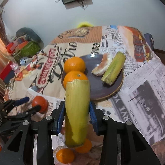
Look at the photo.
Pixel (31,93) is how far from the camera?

From the lens, pixel (31,93) is about 247 millimetres away.

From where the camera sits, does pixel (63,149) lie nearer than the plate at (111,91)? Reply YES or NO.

YES

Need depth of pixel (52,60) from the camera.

Relative to the camera, pixel (52,60) sits at a depth of 376 millimetres.

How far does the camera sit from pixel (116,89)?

Pixel (116,89) has a depth from the camera of 181 millimetres.

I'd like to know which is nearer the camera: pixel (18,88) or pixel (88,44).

Of pixel (18,88) and pixel (88,44), nearest the camera position is pixel (18,88).

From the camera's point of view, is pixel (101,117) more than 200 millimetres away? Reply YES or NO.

NO

